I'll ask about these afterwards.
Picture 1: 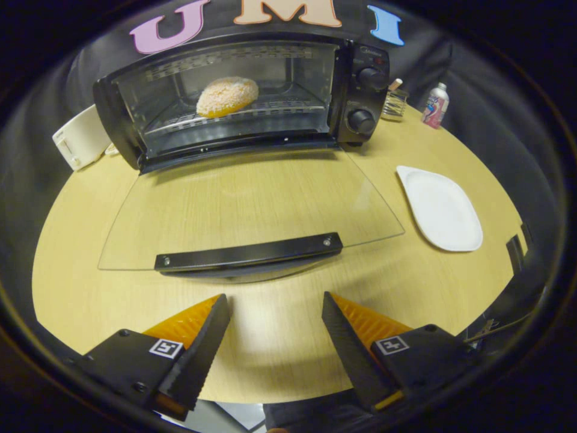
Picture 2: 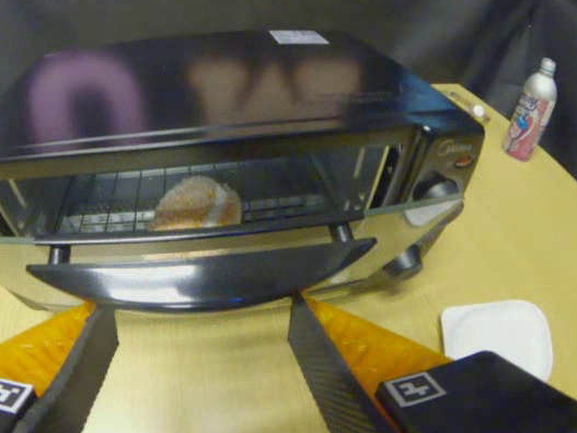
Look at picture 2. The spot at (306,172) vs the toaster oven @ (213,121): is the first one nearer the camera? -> no
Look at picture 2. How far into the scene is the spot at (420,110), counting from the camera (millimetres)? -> about 188 millimeters
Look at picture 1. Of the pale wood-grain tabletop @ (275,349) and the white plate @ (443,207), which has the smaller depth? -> the pale wood-grain tabletop
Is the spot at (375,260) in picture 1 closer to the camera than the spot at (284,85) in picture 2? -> yes
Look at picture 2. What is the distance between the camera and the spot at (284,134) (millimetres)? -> about 158 millimeters
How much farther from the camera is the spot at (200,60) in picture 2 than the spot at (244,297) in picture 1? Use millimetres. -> 76 millimeters
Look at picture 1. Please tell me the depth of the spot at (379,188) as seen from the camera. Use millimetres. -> about 222 millimeters
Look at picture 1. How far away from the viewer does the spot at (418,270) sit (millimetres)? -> about 156 millimeters
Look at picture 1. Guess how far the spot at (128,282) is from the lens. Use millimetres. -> about 140 millimeters
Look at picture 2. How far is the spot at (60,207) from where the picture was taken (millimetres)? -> about 250 millimeters
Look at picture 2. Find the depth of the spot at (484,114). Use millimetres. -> about 611 millimeters
